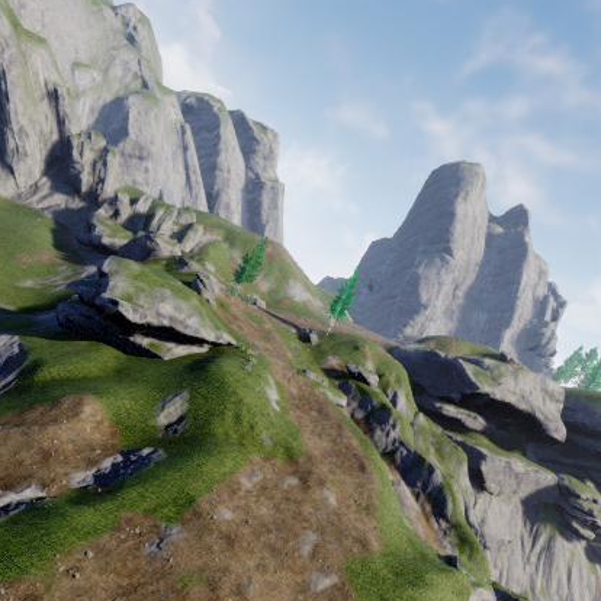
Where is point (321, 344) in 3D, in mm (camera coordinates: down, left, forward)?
(6546, -2812, 64141)

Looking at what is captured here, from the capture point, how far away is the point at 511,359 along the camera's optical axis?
74024mm

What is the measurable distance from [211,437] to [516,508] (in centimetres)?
5595

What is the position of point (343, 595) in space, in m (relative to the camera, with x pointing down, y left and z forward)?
(14.56, -2.12, 21.11)

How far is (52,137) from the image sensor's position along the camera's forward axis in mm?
81600

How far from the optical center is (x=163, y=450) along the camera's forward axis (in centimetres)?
2795

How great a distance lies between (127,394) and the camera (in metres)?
32.4

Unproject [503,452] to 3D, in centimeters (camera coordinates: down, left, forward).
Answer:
(2293, -3000, 6804)

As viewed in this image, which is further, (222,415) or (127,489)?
(222,415)

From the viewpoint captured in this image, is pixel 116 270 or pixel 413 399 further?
pixel 413 399

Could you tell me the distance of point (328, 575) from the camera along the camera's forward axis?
72.3 ft

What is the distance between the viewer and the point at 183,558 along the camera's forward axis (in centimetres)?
1935

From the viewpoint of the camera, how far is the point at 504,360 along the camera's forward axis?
74186 millimetres

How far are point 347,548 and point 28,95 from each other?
86105mm

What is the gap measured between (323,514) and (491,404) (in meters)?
47.9

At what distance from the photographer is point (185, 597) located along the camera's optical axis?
17332mm

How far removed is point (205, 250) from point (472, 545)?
5514cm

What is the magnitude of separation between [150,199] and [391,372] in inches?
1967

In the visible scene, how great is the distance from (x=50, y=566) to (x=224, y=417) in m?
16.5

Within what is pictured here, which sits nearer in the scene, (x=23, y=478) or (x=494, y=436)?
(x=23, y=478)

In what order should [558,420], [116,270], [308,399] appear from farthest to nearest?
[558,420] > [308,399] > [116,270]

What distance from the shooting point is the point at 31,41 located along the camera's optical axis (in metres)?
82.1

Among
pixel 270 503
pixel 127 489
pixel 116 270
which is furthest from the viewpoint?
pixel 116 270
